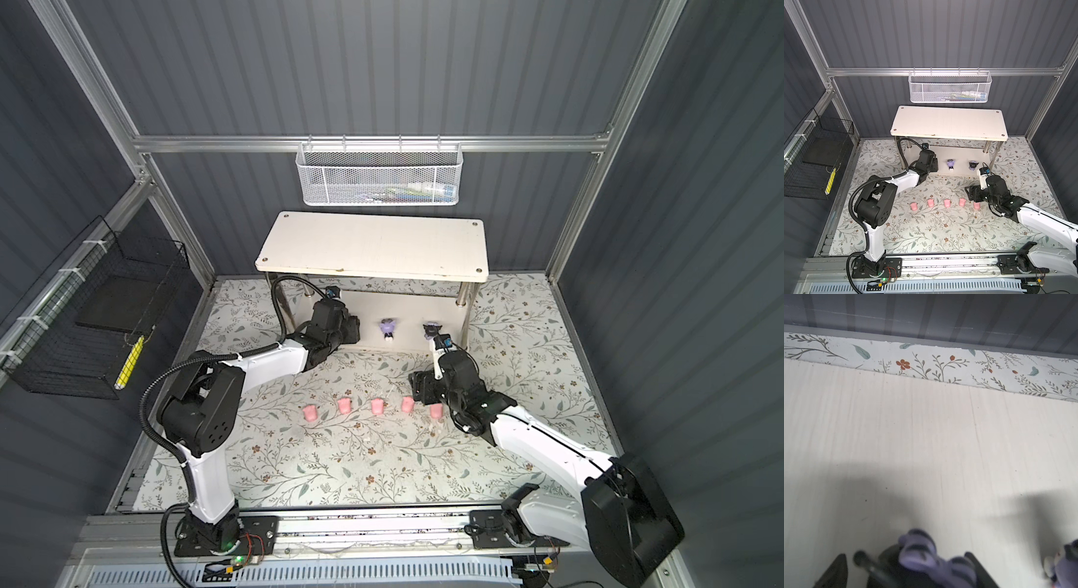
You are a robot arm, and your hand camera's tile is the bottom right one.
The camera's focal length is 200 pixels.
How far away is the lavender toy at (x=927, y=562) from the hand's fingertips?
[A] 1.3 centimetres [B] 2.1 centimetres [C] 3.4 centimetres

[C]

